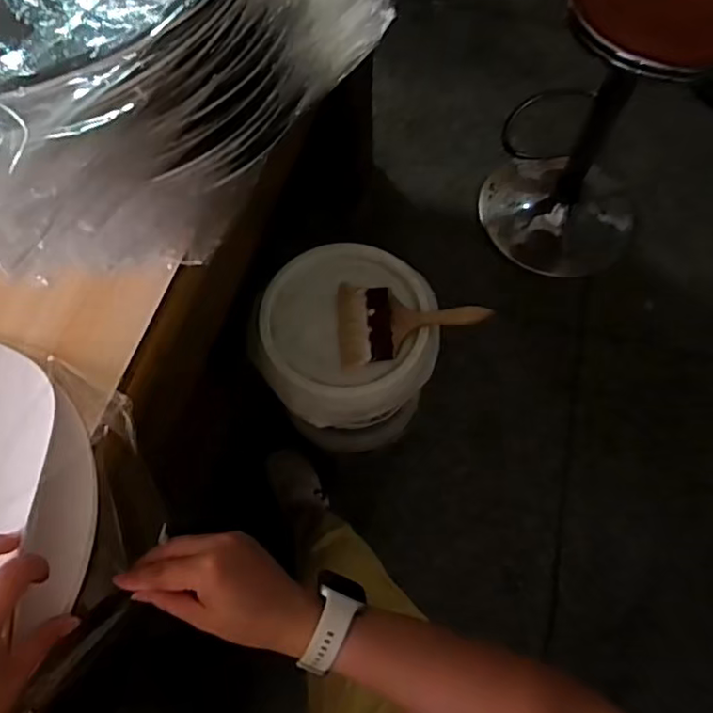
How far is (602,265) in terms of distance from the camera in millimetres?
1453

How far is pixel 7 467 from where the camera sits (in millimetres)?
412

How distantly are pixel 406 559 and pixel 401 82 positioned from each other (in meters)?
1.30

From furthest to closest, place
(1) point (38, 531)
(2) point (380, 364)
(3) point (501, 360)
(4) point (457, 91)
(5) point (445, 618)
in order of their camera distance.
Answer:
(4) point (457, 91) → (3) point (501, 360) → (5) point (445, 618) → (2) point (380, 364) → (1) point (38, 531)

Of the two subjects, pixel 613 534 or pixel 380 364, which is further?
pixel 613 534

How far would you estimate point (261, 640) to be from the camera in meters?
0.41

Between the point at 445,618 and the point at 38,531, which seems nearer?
the point at 38,531

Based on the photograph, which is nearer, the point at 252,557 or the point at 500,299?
the point at 252,557

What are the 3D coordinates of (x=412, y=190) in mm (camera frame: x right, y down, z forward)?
(141, -419, 1488)

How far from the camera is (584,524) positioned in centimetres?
120.7

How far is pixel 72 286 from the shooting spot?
0.50 m

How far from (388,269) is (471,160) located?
733 mm

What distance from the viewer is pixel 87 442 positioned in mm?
425

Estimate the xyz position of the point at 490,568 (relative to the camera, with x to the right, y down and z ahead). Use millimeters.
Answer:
(256, 403, 1148)

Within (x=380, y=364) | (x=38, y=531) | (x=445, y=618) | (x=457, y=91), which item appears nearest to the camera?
(x=38, y=531)

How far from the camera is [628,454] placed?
127.7 centimetres

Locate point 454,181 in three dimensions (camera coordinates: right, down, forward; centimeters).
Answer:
(24.8, -44.3, 148.8)

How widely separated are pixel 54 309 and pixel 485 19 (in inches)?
70.84

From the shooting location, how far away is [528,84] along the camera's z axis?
5.948 feet

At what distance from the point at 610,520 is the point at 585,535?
3.01 inches

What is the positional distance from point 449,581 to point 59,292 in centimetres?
90.9

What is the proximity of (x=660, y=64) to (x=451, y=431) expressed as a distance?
784 mm

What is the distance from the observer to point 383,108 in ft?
5.31
